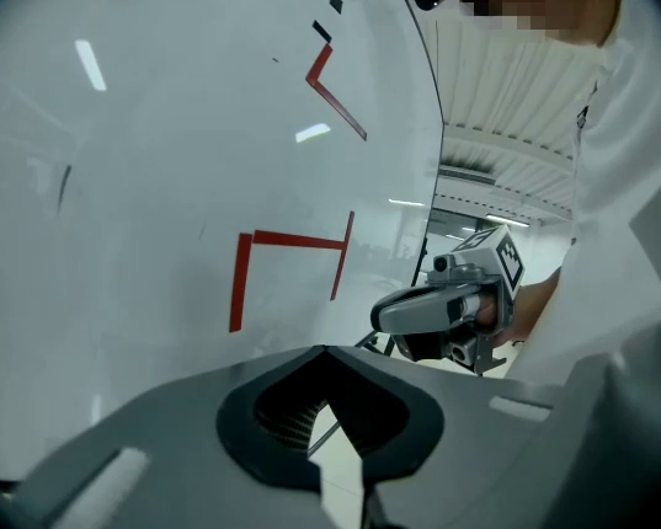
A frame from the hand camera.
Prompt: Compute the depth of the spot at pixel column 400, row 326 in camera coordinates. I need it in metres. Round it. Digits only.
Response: 0.15

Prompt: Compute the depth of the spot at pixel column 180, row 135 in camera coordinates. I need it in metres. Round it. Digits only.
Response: 0.07

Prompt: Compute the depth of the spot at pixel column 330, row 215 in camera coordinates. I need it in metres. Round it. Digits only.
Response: 0.20

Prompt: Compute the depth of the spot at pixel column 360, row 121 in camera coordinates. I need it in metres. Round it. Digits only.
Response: 0.19

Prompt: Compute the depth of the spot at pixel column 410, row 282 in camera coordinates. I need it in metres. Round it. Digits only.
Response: 0.77

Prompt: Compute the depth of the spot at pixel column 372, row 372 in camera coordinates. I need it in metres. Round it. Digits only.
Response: 0.07

